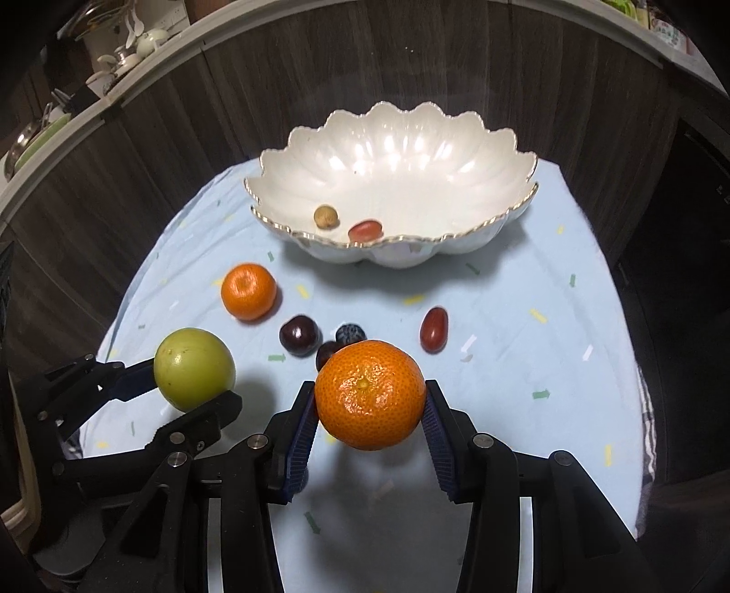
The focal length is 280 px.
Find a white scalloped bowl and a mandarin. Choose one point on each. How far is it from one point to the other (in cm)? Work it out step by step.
White scalloped bowl: pixel (442, 182), depth ≈ 29.1 cm
Mandarin: pixel (371, 387), depth ≈ 9.7 cm
Offset in the image plane ≈ 19.7 cm
Depth offset = 29.1 - 9.7 = 19.4 cm
Straight-line distance = √(offset in the image plane² + depth offset²) = √(19.7² + 19.4²) = 27.6 cm
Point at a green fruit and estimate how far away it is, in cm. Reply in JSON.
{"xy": [194, 365], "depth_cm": 11.6}
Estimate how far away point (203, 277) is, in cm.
26.4
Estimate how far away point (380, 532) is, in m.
0.13
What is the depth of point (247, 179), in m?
0.23
